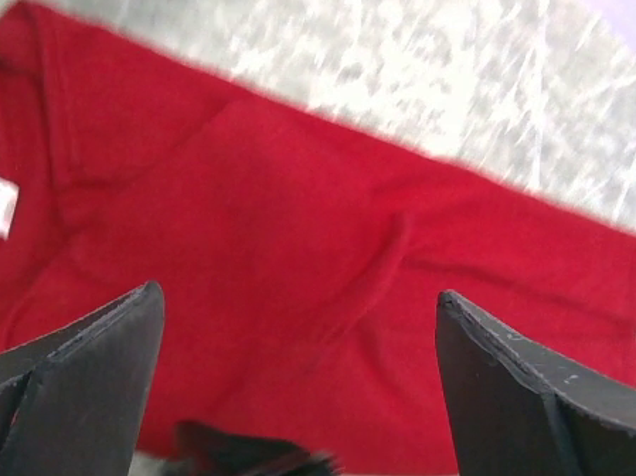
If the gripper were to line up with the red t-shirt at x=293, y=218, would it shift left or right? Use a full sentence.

To center on the red t-shirt at x=293, y=218, the arm must translate left.

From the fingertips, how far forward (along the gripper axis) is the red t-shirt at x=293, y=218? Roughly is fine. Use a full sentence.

Looking down the gripper's axis, the fingertips are behind the red t-shirt at x=293, y=218 by 175 mm.

